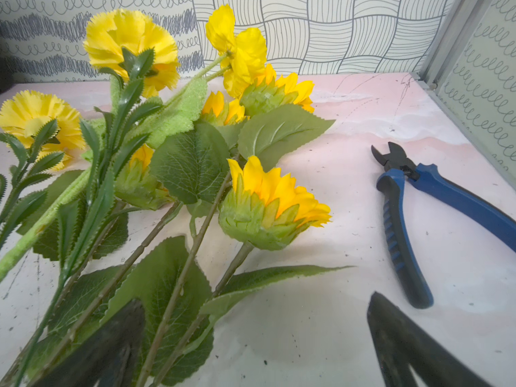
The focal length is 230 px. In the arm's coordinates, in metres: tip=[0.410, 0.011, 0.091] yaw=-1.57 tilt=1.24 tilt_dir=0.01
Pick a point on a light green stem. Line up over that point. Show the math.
Light green stem: at (14, 255)
Spot straight below the gripper: (255, 347)
Offset right in the picture ≈ -0.138 m
Offset up in the picture ≈ 0.030 m
Picture right, in the arm's axes = (cos(yaw), sin(yaw)) = (cos(-1.57), sin(-1.57)) = (0.001, -1.000)
Picture up, in the arm's axes = (-sin(yaw), cos(yaw)) = (1.000, 0.001)
Move = offset right · picture right + offset up · picture up = -0.138 · (0.001, -1.000) + 0.030 · (1.000, 0.001) = (0.030, 0.138) m
Target = tip + move = (0.410, 0.011) + (0.030, 0.138) = (0.440, 0.149) m
Distance to move = √(0.030² + 0.138²) = 0.141 m
Already lined up (within 0.02 m)? 0.141 ≥ 0.02, so no
